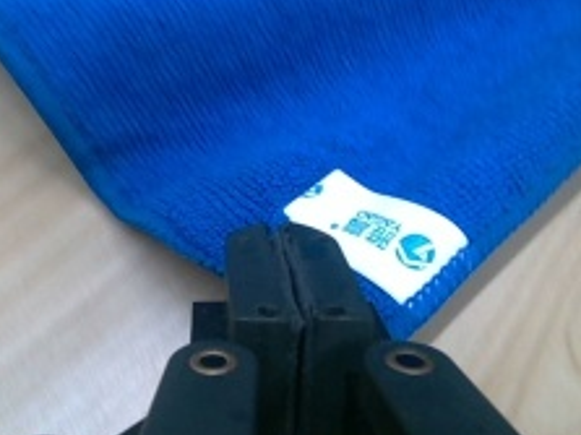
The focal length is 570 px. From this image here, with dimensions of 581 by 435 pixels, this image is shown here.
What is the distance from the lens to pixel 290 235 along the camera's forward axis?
0.325ft

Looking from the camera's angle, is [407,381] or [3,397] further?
[3,397]

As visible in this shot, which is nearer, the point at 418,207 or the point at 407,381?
the point at 407,381

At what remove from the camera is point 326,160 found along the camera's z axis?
135 millimetres

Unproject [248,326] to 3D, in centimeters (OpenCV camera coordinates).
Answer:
(-0.6, 1.5, 7.6)

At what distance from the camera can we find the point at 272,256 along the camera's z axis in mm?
93

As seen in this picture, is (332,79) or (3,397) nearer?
(3,397)

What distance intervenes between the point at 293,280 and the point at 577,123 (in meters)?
0.09

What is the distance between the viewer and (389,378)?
0.228 ft

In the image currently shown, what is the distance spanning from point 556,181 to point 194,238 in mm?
86

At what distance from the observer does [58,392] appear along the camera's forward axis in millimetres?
118

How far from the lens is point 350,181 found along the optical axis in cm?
12.9

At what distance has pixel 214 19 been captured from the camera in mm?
134

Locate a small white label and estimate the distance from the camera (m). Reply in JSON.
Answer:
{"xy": [373, 238], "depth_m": 0.115}

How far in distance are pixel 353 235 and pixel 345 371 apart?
0.04 meters

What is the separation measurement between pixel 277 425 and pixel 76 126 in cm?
8.4

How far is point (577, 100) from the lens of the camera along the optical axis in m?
0.15

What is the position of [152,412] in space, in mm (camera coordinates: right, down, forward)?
(-15, 22, 60)
